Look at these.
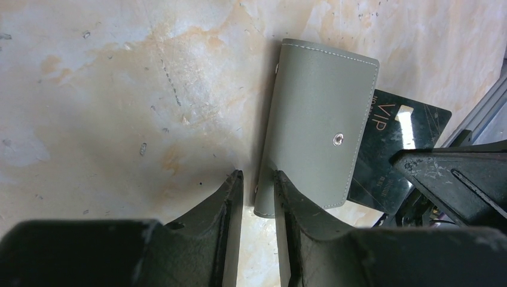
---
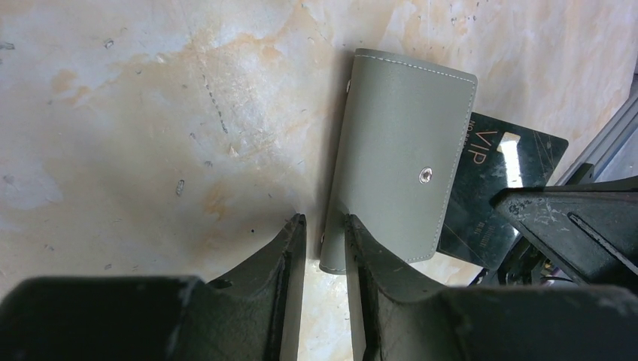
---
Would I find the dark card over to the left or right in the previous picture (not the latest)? right
